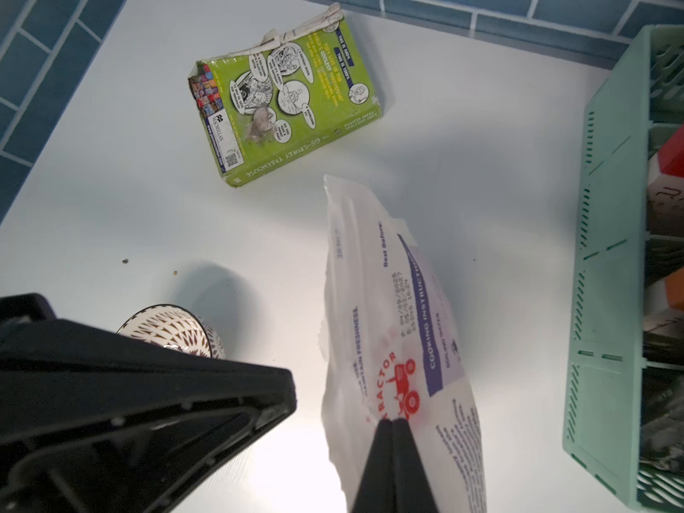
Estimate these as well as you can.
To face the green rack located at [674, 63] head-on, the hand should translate 248 mm to the right and 124 mm up.
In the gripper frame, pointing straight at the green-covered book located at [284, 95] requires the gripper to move up.
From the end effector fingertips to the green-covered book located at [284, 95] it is 336 mm.
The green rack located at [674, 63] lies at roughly 251 mm from the camera.
